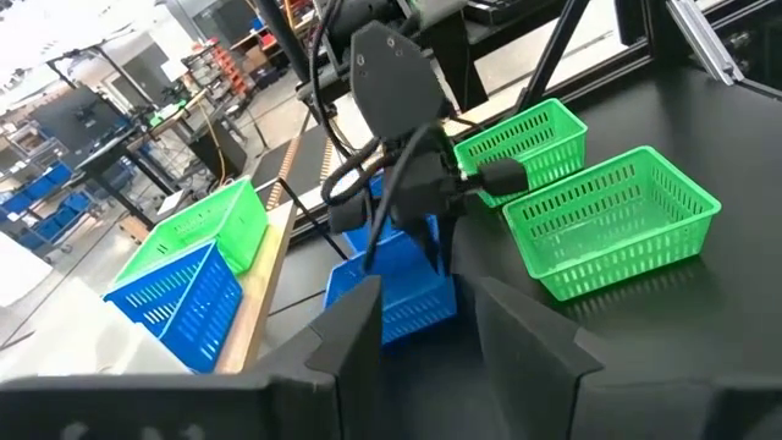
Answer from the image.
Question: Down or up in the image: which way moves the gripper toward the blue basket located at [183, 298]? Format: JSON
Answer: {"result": "down"}

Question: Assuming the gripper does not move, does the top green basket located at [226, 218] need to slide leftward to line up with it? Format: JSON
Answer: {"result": false}

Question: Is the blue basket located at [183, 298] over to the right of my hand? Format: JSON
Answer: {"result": false}

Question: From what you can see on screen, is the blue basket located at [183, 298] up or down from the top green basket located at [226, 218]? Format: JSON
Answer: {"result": "down"}

